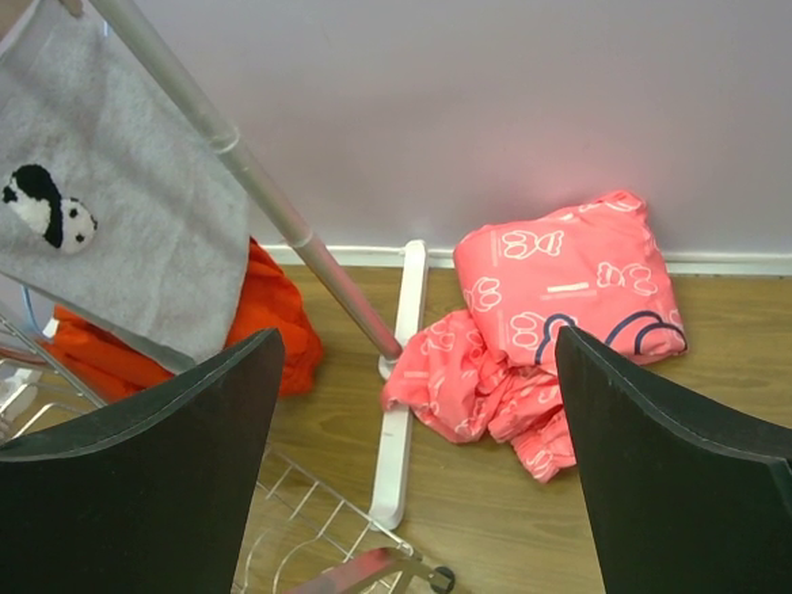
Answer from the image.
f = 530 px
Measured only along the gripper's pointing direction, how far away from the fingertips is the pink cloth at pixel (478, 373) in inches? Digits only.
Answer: 7.7
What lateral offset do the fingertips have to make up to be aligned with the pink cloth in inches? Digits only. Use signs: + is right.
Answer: 2.0
